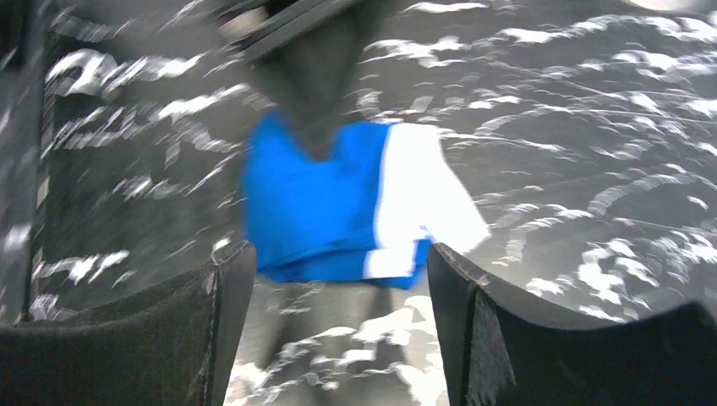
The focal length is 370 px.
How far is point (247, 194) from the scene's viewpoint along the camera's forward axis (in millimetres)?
205

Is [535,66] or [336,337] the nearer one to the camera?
[336,337]

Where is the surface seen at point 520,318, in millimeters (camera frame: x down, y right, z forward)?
(21, 31, 69)

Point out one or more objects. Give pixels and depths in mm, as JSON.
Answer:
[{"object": "roll", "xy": [339, 208], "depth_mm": 197}]

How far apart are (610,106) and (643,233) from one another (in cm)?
10.0

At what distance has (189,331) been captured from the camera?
90mm

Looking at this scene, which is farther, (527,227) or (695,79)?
(695,79)

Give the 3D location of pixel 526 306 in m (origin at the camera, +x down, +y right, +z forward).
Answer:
(0.022, 0.036, 0.079)

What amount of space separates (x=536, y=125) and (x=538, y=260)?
9.9 centimetres

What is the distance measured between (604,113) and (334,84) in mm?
214

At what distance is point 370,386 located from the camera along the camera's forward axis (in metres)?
0.192

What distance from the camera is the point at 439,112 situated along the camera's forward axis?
0.839ft

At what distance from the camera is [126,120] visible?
9.08 inches

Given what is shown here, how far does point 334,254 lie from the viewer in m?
0.184

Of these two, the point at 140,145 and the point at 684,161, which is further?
the point at 684,161

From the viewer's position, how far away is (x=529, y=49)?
28.5 centimetres

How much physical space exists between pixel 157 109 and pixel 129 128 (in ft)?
0.068

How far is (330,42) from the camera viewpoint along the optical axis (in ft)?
0.555
